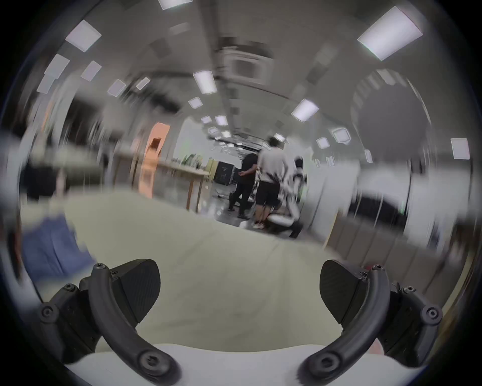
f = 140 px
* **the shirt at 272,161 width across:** 54.3 cm
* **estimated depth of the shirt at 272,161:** 253.9 cm
